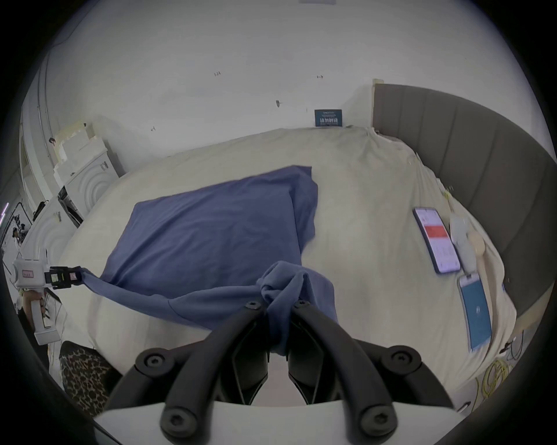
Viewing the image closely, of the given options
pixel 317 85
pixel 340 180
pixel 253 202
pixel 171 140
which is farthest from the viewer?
pixel 171 140

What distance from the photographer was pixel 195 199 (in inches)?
17.32

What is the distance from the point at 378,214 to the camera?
0.312 metres

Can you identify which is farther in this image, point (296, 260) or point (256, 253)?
point (256, 253)

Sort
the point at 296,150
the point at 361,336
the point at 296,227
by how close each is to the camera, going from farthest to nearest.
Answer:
the point at 296,150 > the point at 296,227 > the point at 361,336

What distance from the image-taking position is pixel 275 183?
40.6 cm

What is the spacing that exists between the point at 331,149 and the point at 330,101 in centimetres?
53.4

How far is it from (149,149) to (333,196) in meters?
1.491

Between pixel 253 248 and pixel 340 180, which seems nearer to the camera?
pixel 253 248

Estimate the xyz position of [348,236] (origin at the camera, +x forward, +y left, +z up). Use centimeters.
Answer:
(29.2, -13.1, -2.5)

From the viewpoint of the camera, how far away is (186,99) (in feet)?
2.580

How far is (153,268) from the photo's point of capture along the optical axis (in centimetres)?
29.2

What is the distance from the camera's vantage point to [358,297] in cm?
21.5

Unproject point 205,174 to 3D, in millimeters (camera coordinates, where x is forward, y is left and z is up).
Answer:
(574, 281, 187)

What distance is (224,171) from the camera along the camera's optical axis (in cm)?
56.1

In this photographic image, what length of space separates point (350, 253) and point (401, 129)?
651mm

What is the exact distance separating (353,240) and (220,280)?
0.815ft

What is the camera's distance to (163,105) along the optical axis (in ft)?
2.578

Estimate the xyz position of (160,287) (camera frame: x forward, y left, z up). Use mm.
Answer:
(260, 239, -131)

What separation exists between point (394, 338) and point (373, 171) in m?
0.430

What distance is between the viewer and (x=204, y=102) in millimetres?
815

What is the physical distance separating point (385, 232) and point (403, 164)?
333 mm
